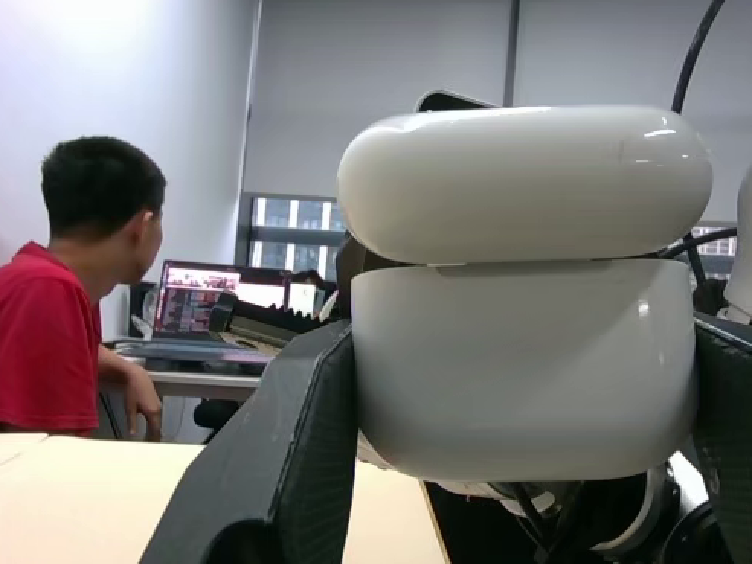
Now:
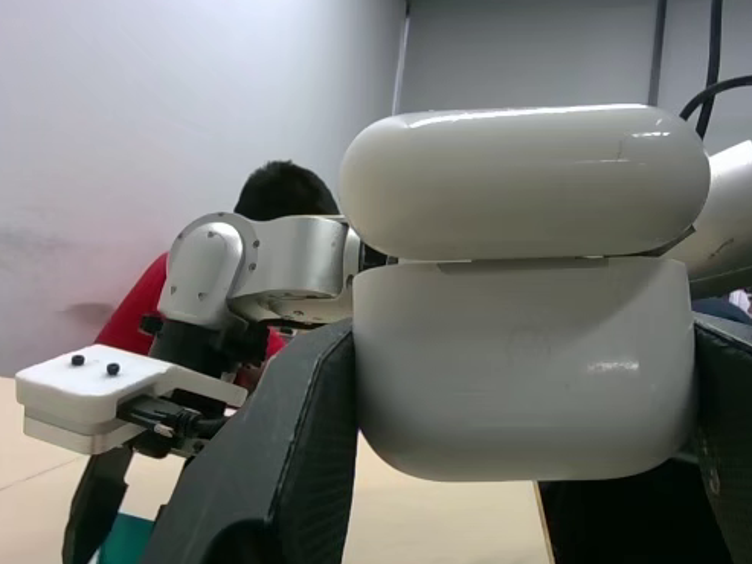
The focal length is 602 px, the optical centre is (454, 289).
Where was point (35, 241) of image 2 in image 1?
out of view
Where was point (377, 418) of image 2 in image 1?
on the gripper
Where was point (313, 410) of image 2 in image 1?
on the gripper
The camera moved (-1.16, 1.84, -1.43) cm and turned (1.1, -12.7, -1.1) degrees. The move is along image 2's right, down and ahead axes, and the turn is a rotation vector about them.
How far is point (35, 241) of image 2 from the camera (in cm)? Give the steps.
In image 1: out of view, so can't triangulate
Depth by eye ≈ 93.1 cm
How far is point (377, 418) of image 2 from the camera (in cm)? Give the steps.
In image 1: it moves with the camera, so can't triangulate
Depth by eye ≈ 8.9 cm
